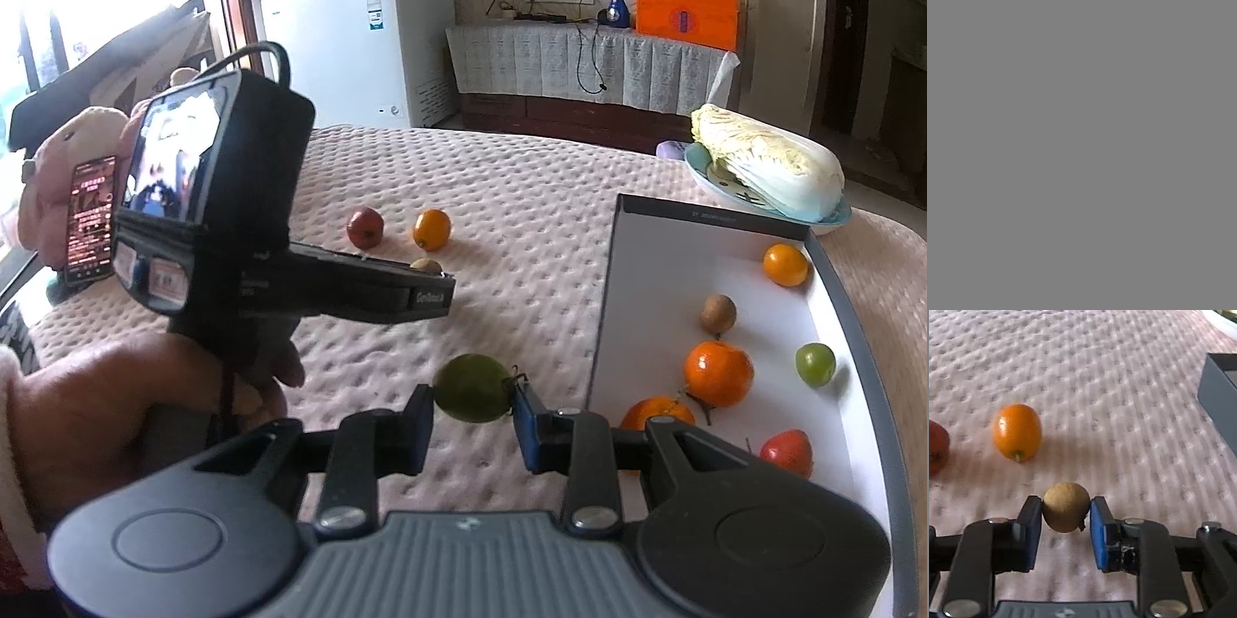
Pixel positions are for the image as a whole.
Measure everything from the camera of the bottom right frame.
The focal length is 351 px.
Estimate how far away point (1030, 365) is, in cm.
30.5
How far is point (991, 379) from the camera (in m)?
0.286
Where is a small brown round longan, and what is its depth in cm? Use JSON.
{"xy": [1066, 513], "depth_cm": 13.7}
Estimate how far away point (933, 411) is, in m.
0.251
